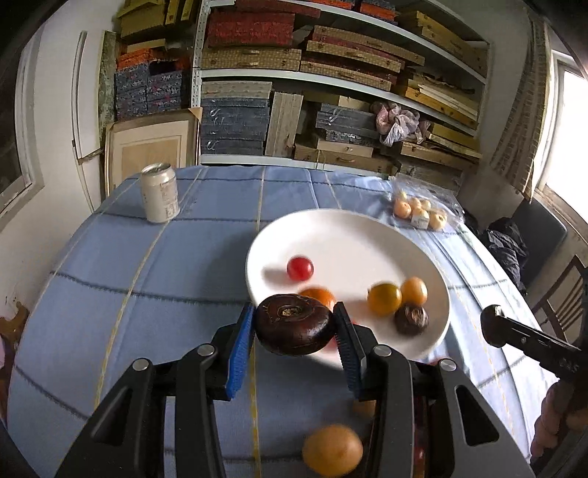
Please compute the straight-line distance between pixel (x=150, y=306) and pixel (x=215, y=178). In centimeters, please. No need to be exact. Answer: approximately 34 cm
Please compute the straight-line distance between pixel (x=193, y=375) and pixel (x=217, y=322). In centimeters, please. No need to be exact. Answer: approximately 16 cm
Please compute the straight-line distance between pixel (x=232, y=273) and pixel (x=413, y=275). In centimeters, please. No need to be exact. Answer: approximately 25 cm
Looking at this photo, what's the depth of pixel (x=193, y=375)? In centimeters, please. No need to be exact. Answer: approximately 6 cm
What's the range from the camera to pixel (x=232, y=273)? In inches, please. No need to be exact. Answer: approximately 11 in
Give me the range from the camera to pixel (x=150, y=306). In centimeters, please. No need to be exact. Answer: approximately 21 cm
